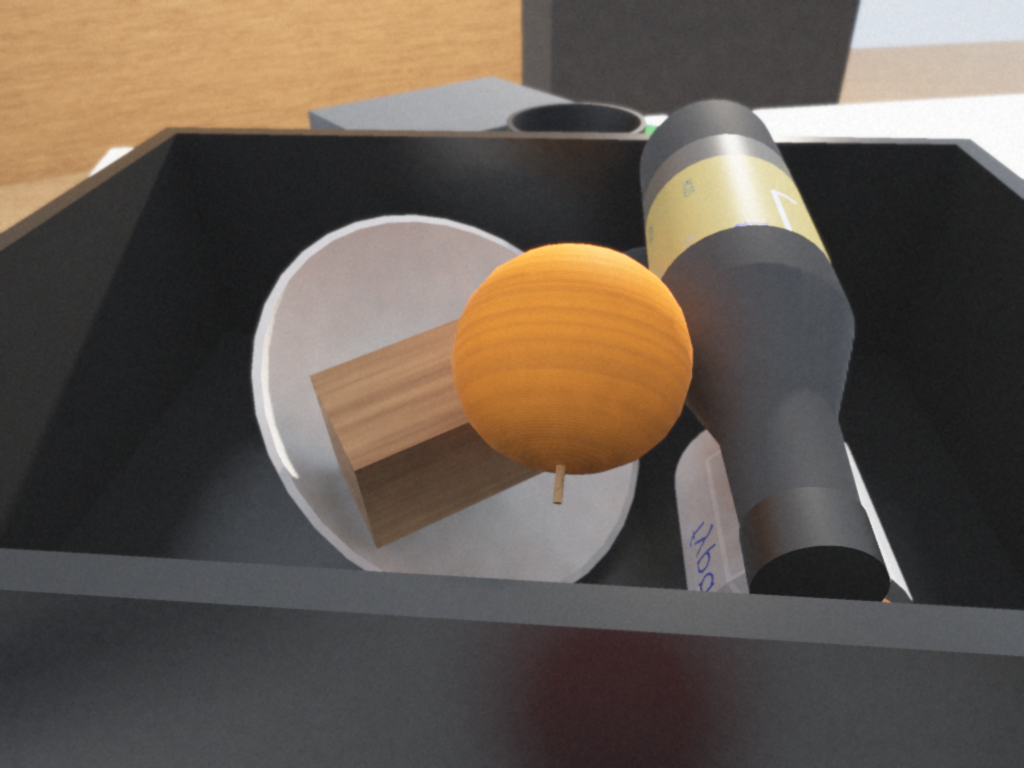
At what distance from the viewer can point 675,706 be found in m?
0.151

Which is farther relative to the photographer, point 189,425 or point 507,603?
point 189,425

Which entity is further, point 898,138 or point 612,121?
point 612,121

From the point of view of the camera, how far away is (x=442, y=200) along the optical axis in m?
0.403

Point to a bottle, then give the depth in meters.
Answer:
[762,348], 0.213 meters

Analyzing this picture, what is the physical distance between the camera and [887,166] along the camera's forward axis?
0.373 meters

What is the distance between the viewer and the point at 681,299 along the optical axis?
0.237 meters

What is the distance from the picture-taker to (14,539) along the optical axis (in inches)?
11.49

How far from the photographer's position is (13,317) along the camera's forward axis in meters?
0.287

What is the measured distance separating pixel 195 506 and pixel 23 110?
321.5 cm

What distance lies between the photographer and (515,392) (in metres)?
0.193

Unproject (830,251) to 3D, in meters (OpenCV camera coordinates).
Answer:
(0.163, -0.068, 0.400)

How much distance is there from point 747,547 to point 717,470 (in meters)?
0.089

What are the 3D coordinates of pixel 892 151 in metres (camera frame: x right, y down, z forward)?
(0.180, -0.110, 0.369)

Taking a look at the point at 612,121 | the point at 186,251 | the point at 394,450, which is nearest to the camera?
the point at 394,450

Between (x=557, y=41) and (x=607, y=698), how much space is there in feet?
5.028

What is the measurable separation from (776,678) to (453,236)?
0.238m

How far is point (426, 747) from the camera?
0.167 metres
